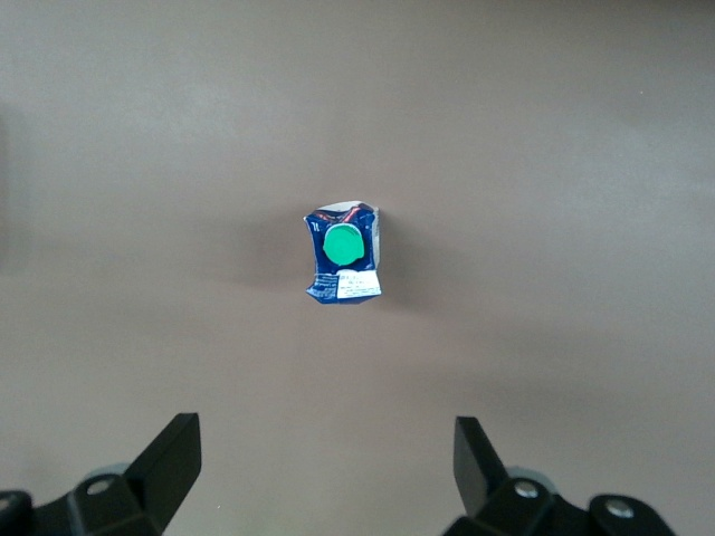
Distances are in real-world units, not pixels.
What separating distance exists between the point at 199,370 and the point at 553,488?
0.522 meters

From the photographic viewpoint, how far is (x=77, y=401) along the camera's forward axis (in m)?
0.601

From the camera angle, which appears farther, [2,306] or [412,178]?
[2,306]

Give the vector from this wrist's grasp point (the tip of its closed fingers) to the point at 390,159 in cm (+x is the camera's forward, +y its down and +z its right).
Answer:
(37.0, -19.6, 4.8)

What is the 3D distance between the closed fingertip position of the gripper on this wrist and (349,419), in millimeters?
456

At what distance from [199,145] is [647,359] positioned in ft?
2.113

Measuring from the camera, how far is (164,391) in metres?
0.595

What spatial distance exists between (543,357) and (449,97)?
1.169 ft

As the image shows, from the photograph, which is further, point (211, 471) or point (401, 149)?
point (211, 471)

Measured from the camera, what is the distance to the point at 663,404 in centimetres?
58.0

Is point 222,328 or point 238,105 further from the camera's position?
point 222,328

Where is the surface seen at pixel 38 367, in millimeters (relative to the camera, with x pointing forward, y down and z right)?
(594, 136, -447)

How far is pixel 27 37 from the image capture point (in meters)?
0.521

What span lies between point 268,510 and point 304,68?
23.87 inches

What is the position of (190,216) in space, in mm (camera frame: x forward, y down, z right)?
(553, -69, -218)

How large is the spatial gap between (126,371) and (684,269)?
0.751 m

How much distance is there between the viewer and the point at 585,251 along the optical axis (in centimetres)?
54.7

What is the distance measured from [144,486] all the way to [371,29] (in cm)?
52.8

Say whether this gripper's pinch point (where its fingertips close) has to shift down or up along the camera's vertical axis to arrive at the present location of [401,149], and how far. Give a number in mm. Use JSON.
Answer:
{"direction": "up", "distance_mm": 208}

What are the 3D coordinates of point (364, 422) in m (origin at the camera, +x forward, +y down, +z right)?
(0.596, 0.211, 0.006)

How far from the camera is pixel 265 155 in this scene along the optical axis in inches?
21.15

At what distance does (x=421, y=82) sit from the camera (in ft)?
1.699

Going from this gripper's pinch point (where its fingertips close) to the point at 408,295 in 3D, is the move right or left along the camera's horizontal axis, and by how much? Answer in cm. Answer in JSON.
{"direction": "right", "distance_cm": 7.3}

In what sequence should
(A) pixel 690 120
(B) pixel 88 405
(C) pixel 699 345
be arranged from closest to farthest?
(A) pixel 690 120, (C) pixel 699 345, (B) pixel 88 405

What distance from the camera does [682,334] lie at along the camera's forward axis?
56.2 cm

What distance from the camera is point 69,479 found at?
623 millimetres

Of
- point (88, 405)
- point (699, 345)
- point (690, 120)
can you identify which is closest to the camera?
point (690, 120)
